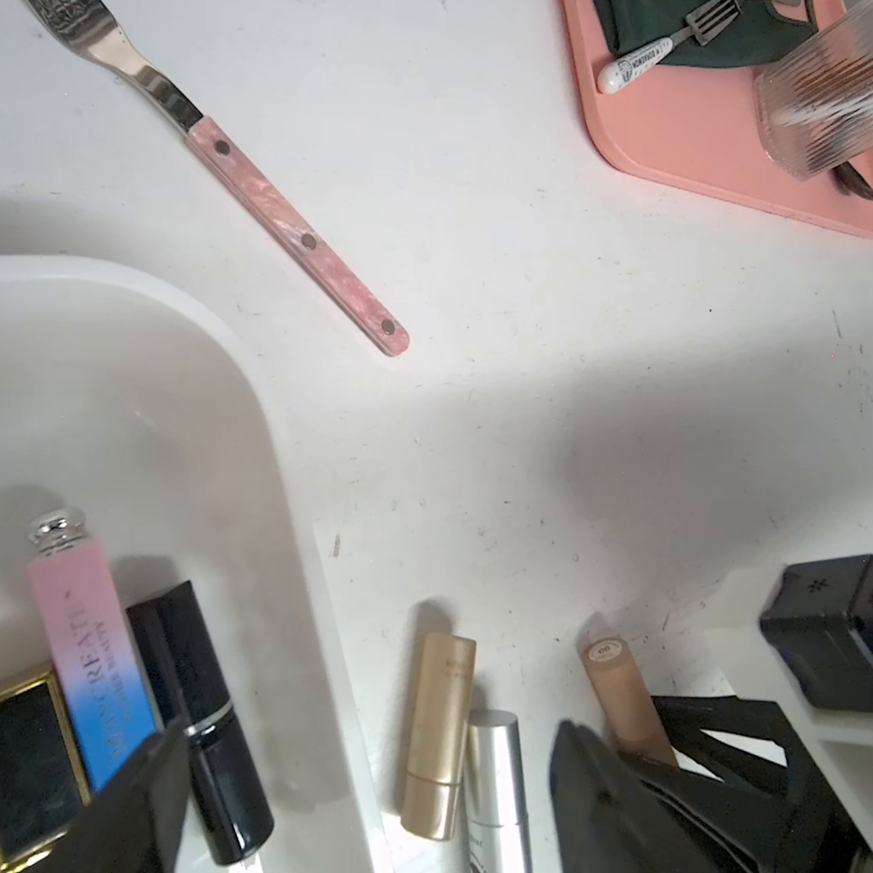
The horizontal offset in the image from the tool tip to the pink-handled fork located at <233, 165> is 5.3 cm to the left.
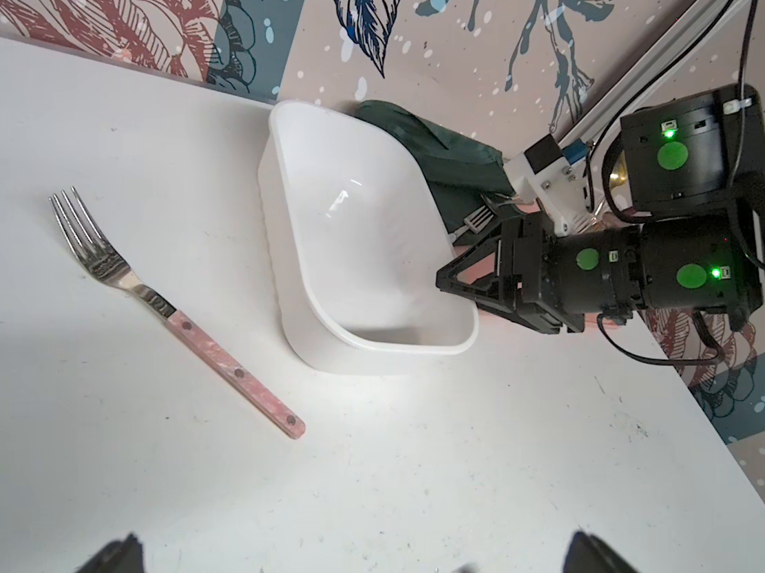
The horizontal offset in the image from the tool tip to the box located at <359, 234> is 0.5 cm to the right.
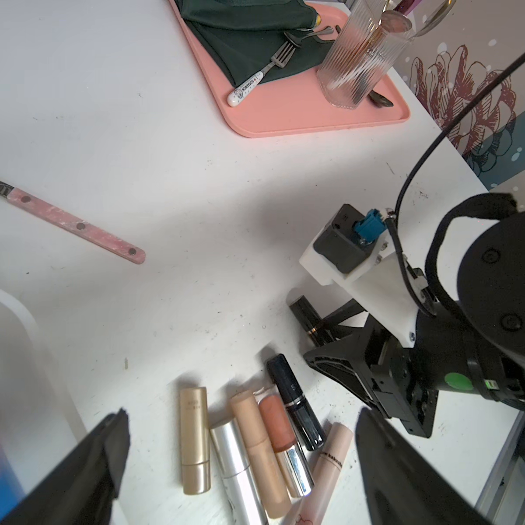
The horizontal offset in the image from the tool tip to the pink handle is 18.8 cm to the left.
